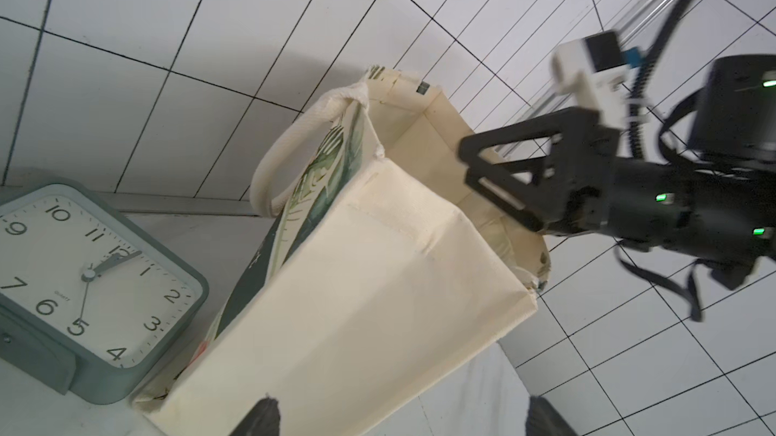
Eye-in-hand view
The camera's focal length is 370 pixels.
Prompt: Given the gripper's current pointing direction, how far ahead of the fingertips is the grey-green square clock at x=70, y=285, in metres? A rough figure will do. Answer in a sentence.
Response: Counting only the direction the gripper points, the grey-green square clock at x=70, y=285 is ahead of the jaw tips by 0.14 meters.

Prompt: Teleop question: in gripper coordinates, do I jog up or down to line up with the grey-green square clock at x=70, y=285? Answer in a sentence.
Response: To aim directly at the grey-green square clock at x=70, y=285, the end effector must shift, in its own frame, down.

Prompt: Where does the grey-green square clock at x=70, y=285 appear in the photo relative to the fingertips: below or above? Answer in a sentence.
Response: In the photo, the grey-green square clock at x=70, y=285 is above the fingertips.

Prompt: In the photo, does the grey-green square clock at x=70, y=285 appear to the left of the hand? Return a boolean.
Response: true

